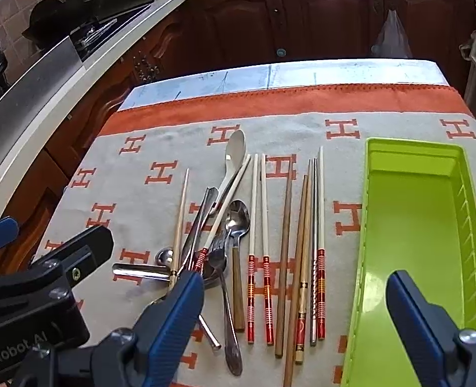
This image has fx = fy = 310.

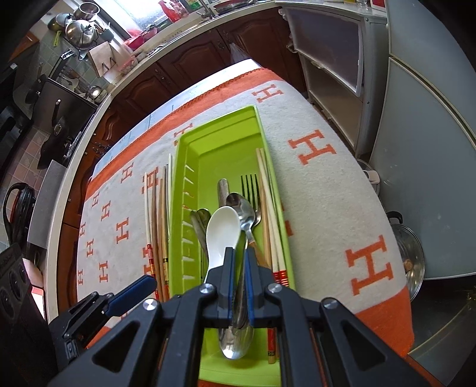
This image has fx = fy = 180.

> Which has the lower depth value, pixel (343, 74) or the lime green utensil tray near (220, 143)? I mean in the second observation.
the lime green utensil tray near (220, 143)
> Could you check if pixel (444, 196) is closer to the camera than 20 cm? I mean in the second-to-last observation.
no
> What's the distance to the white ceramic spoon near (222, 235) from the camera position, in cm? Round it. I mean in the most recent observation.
18 cm
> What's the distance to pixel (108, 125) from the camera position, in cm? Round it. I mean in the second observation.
72 cm
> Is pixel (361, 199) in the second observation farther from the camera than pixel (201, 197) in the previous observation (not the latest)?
no
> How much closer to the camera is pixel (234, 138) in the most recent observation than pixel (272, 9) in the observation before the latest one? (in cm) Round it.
72 cm
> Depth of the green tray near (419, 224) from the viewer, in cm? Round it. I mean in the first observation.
28 cm
